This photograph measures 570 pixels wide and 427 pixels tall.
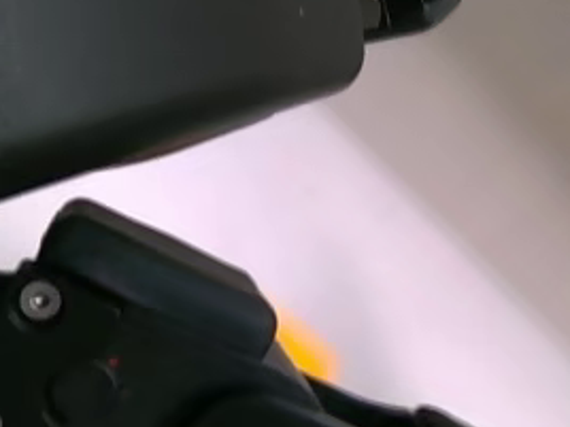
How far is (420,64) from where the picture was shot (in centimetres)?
66.4

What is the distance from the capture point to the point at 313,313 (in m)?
0.449

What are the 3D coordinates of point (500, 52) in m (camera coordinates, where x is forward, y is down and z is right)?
(0.657, -0.125, 0.168)

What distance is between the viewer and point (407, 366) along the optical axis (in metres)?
0.490

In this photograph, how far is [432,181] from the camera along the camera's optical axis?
2.343 feet

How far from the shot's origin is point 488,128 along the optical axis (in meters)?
0.690

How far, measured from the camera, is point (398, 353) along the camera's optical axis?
1.618 feet

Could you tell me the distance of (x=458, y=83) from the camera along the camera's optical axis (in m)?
0.672

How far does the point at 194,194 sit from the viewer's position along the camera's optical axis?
1.443 ft

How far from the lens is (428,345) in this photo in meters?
0.528

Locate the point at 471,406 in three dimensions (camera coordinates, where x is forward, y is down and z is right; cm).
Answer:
(51.8, 12.2, 11.7)

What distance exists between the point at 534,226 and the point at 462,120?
0.410ft

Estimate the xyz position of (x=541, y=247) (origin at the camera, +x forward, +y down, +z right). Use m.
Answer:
(0.746, 0.031, 0.230)
